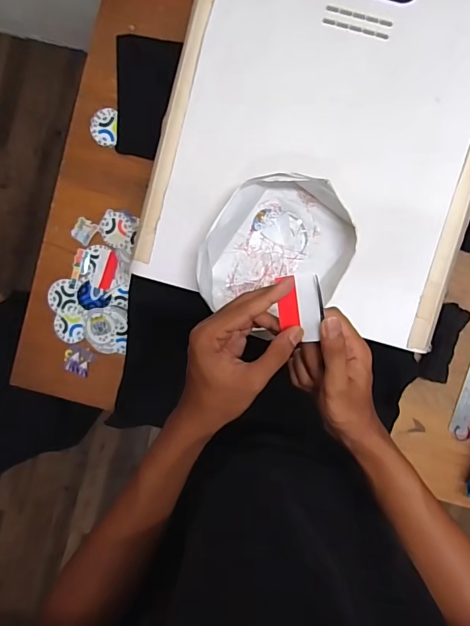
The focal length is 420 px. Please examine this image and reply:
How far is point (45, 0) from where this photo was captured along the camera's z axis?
5.272ft

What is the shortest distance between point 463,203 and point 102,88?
22.79 inches

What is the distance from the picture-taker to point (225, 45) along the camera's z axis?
53.8 centimetres

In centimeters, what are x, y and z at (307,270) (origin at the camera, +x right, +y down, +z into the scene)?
(9.2, -5.3, 52.7)

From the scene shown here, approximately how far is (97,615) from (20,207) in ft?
5.012

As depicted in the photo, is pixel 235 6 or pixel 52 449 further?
pixel 52 449

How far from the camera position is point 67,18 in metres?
1.645

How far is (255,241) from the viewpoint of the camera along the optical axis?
20.88 inches

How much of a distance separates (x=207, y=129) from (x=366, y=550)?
0.501 m

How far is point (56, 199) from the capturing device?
2.362ft

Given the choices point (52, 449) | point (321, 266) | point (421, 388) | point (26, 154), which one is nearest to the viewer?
point (321, 266)

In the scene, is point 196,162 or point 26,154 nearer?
point 196,162

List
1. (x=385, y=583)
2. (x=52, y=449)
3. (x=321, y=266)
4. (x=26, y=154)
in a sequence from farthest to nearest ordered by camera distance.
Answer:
(x=26, y=154) → (x=52, y=449) → (x=321, y=266) → (x=385, y=583)

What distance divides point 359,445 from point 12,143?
66.73 inches

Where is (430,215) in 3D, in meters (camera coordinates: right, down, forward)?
(0.240, -0.120, 0.511)

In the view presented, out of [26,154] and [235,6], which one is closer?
[235,6]

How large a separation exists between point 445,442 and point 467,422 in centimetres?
4.9

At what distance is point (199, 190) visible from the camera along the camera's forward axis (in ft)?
1.813

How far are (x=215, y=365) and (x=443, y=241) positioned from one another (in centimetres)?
34.5

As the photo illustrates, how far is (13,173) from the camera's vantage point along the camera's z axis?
1591 millimetres

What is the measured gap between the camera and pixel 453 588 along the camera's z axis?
0.352 meters

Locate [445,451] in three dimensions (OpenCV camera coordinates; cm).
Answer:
(35.4, 23.3, 67.9)

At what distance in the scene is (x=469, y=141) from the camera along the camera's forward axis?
507 mm
